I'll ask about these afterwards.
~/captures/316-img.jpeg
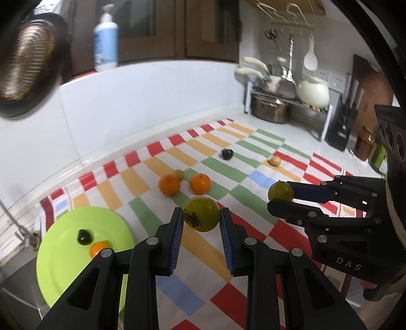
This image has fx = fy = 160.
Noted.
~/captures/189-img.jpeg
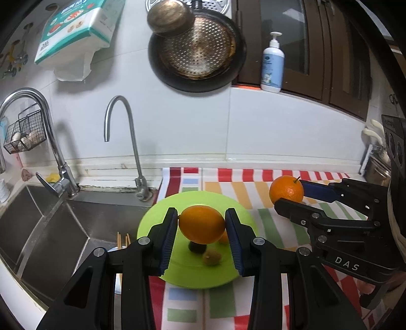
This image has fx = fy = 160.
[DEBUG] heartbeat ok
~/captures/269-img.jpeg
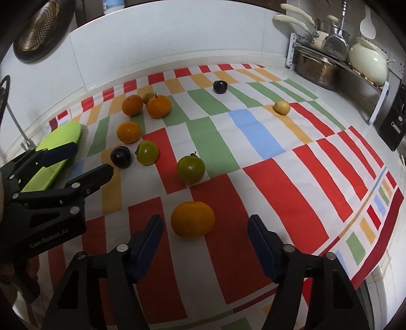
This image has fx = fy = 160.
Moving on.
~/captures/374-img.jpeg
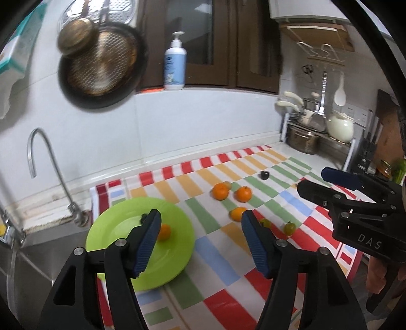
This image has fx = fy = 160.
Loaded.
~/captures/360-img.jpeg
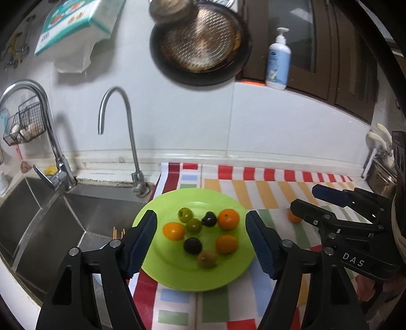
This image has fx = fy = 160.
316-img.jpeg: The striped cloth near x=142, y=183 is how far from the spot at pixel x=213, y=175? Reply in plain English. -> The real-world distance between the spot at pixel x=213, y=175 and the striped cloth near x=142, y=183 is approximately 156 millimeters.
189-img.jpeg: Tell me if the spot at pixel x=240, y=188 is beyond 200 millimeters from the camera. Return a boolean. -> true
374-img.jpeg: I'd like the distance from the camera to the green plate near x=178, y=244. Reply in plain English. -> The green plate near x=178, y=244 sits 257 millimeters from the camera.
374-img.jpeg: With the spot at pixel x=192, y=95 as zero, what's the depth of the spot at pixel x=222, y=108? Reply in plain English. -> The range offset of the spot at pixel x=222, y=108 beyond the spot at pixel x=192, y=95 is 79 millimeters.
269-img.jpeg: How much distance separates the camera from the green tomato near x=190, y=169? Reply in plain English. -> From where the picture was taken, the green tomato near x=190, y=169 is about 147 millimeters away.
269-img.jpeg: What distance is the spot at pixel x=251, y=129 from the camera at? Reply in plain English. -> The camera depth at the spot at pixel x=251, y=129 is 210 millimeters.
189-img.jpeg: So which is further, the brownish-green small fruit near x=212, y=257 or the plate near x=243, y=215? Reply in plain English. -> Depth comparison of the brownish-green small fruit near x=212, y=257 and the plate near x=243, y=215: the farther is the plate.
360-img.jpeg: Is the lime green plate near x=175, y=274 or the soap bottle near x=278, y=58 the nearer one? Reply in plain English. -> Comparing how far the lime green plate near x=175, y=274 and the soap bottle near x=278, y=58 are from the camera, the nearer is the lime green plate.
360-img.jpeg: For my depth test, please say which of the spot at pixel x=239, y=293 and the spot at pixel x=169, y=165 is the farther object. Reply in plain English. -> Of the spot at pixel x=239, y=293 and the spot at pixel x=169, y=165, the more remote from the camera is the spot at pixel x=169, y=165.
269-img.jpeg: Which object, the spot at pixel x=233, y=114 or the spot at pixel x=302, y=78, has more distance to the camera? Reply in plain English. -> Comparing the spot at pixel x=233, y=114 with the spot at pixel x=302, y=78, the object at greater depth is the spot at pixel x=302, y=78.
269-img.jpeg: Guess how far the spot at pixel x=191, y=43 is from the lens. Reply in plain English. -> Relative to the camera, the spot at pixel x=191, y=43 sits at a depth of 329 millimeters.
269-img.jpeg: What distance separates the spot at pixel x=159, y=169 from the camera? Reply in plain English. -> The spot at pixel x=159, y=169 appears at a camera distance of 173 millimeters.
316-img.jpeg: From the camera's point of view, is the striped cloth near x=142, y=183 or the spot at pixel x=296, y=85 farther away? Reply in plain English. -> From the camera's viewpoint, the farther of the spot at pixel x=296, y=85 and the striped cloth near x=142, y=183 is the spot at pixel x=296, y=85.
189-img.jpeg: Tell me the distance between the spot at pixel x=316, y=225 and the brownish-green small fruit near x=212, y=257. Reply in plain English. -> The 3D distance between the spot at pixel x=316, y=225 and the brownish-green small fruit near x=212, y=257 comes to 165 millimeters.
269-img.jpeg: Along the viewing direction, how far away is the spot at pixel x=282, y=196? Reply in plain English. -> The spot at pixel x=282, y=196 sits 147 millimeters from the camera.
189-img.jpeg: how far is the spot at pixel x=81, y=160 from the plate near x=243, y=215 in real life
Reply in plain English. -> Straight-line distance, the plate near x=243, y=215 to the spot at pixel x=81, y=160: 536 millimeters.
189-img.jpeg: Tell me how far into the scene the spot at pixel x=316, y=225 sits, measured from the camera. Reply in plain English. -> The spot at pixel x=316, y=225 sits 92 millimeters from the camera.
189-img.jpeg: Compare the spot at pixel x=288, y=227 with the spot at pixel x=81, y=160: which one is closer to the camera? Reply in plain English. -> When the spot at pixel x=288, y=227 and the spot at pixel x=81, y=160 are compared by distance to the camera, the closer is the spot at pixel x=288, y=227.
